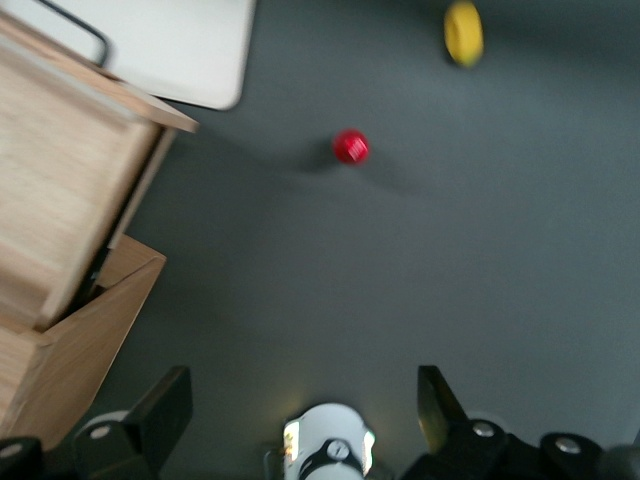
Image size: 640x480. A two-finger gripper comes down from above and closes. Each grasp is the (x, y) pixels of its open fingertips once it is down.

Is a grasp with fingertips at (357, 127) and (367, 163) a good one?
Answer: Yes

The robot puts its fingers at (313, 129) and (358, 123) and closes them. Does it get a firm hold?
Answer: No

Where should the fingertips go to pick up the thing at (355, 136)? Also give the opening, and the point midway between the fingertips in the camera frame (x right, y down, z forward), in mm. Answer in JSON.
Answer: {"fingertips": [[342, 121], [358, 174]], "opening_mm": 76, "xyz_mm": [37, -128, 536]}

